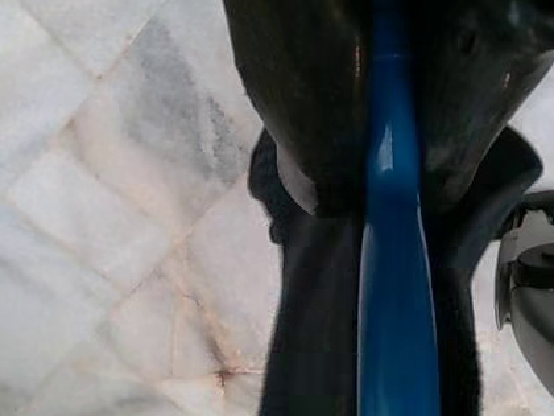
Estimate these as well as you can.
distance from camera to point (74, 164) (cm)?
85.1 centimeters or so.

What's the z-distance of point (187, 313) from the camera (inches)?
Approximately 34.7 inches.

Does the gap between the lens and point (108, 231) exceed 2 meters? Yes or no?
No.

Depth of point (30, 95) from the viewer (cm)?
I'd say 83.6 centimeters.

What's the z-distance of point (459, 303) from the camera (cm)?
Roughly 8.2 centimeters.

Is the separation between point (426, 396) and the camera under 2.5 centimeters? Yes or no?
No.

